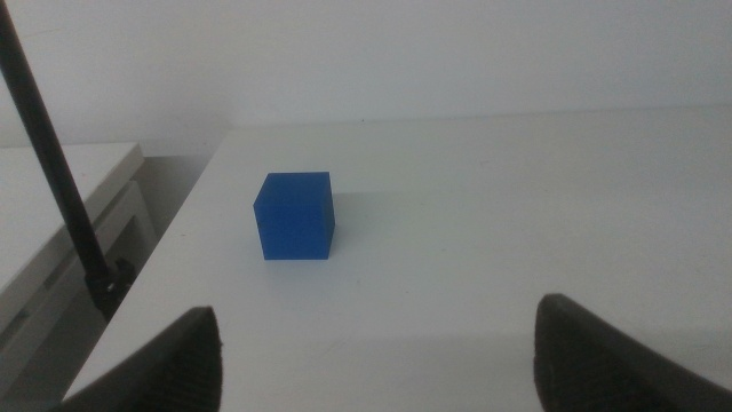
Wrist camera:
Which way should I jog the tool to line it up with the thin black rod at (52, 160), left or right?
Left!
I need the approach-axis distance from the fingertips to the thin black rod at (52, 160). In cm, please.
Estimated 29.6 cm.
